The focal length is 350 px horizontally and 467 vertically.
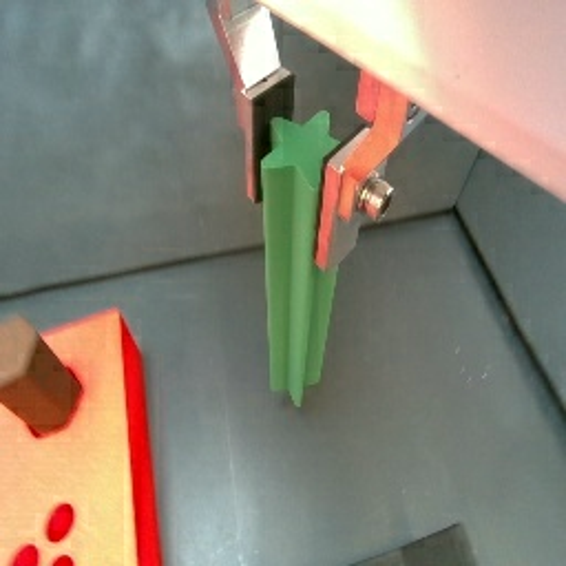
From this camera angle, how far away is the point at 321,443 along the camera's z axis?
0.253 meters

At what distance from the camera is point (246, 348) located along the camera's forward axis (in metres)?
0.289

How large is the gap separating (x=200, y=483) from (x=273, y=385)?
0.242ft

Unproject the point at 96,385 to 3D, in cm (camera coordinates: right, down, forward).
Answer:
(-11.6, 4.8, 22.1)

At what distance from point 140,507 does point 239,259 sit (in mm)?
180

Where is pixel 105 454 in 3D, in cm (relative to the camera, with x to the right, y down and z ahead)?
(-10.1, 7.4, 20.2)

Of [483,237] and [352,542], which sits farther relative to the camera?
[483,237]

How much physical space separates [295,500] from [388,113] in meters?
0.205

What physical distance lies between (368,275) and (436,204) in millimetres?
97

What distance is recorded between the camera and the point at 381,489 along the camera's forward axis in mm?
239

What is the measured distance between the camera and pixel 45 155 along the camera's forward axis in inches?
11.52

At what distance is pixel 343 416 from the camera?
263mm

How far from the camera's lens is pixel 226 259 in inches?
13.06

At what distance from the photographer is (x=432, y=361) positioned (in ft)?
0.926

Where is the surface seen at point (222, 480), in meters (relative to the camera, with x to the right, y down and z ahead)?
(-0.038, 0.103, 0.242)

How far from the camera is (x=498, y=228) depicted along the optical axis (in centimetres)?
31.6

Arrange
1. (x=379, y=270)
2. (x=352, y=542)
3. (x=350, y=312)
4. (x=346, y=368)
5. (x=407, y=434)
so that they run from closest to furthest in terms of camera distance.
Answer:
(x=352, y=542) → (x=407, y=434) → (x=346, y=368) → (x=350, y=312) → (x=379, y=270)

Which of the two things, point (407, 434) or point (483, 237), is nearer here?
point (407, 434)

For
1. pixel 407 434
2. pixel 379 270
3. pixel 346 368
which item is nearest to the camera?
pixel 407 434

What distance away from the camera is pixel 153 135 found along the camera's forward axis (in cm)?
30.2

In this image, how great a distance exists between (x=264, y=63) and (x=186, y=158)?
19.9cm

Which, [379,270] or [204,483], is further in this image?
[379,270]

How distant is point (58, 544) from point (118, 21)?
0.943 ft
